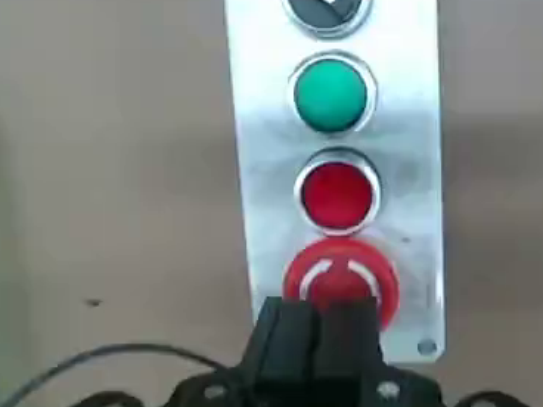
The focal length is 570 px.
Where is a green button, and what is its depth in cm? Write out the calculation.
Position in the image: (331, 95)
Endpoints: (330, 59), (330, 133)
Size in pixels = 133 - 59 = 74 px
Actual size ~ 2.4 cm
Distance = focal length * actual size / size in pixels = 570 * 2.4 / 74 = 18.5 cm
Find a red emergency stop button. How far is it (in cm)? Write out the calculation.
Position in the image: (338, 269)
Endpoints: (295, 259), (399, 292)
Size in pixels = sqrt((399 - 295)**2 + (292 - 259)**2) = 109 px
Actual size ~ 3.6 cm
Distance = focal length * actual size / size in pixels = 570 * 3.6 / 109 = 18.8 cm
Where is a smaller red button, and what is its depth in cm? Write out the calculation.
Position in the image: (338, 195)
Endpoints: (301, 196), (374, 196)
Size in pixels = 374 - 301 = 73 px
Actual size ~ 2.4 cm
Distance = focal length * actual size / size in pixels = 570 * 2.4 / 73 = 18.7 cm
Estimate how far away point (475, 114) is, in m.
0.259
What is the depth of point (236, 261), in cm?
28.0
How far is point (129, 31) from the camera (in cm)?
26.4
